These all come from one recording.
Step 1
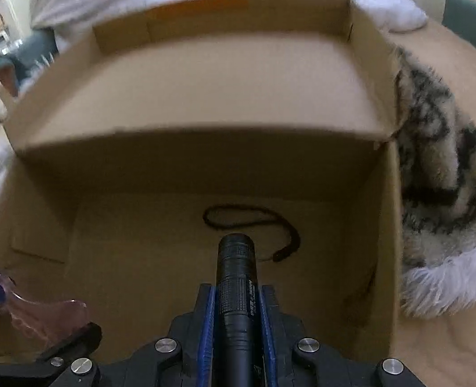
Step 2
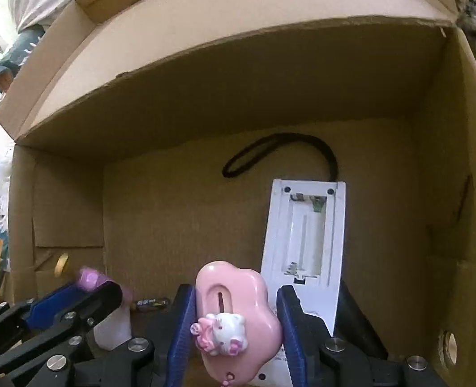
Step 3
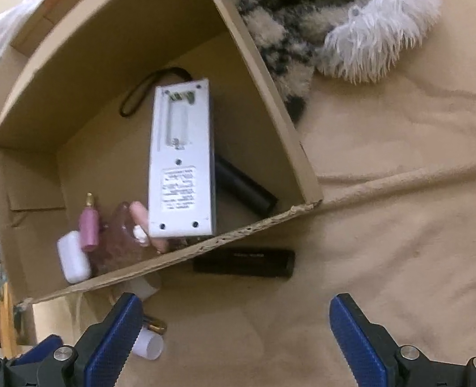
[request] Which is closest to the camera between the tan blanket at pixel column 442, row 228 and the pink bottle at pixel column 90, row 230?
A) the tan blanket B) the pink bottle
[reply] A)
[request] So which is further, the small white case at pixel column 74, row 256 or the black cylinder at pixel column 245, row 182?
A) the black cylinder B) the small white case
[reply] B)
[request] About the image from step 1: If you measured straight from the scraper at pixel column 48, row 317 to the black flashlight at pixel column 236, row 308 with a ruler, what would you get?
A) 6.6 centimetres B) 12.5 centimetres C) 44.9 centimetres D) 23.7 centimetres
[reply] B)
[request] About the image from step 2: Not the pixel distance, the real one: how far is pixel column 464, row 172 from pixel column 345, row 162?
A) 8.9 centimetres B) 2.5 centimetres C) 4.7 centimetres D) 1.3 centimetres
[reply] A)
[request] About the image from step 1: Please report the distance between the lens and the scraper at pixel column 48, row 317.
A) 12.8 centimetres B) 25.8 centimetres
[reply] A)
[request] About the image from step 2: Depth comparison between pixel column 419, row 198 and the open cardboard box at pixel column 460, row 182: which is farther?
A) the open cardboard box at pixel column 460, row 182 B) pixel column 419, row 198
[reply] B)
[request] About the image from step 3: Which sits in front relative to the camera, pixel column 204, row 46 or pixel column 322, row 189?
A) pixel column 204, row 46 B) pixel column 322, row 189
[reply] B)
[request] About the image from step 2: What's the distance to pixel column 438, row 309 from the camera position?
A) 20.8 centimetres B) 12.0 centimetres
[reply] B)
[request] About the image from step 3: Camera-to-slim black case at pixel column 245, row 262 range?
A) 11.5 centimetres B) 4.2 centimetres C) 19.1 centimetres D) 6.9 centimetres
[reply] C)
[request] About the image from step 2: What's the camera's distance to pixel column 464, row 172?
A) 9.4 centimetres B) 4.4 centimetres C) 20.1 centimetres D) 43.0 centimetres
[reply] A)
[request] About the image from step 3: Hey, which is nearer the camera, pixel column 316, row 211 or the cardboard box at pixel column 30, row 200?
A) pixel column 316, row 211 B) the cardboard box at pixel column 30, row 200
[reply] A)
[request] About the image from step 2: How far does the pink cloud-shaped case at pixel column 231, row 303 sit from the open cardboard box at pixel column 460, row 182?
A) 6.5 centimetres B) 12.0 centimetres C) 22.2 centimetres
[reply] B)
